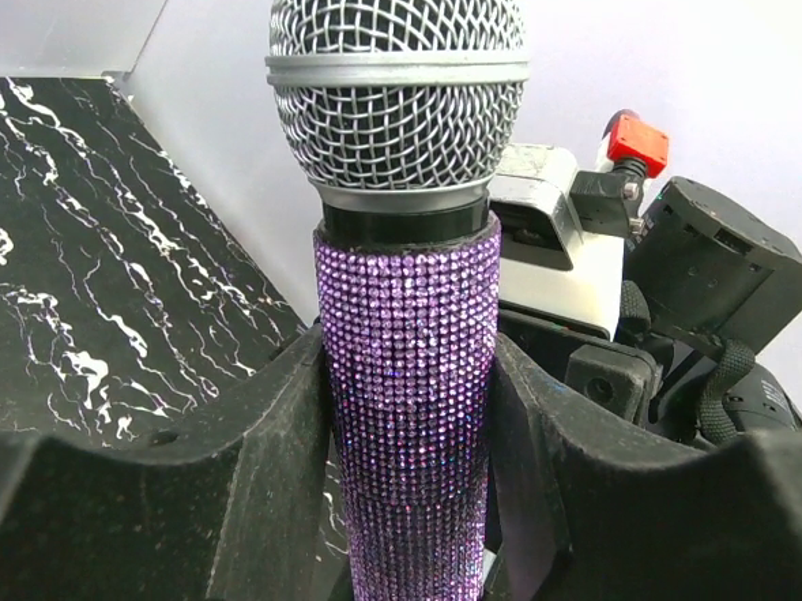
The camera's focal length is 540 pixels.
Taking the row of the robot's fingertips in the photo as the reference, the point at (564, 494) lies below it.
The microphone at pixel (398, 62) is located 3.3 inches from the end effector's fingertips.
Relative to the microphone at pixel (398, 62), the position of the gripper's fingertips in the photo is lower.
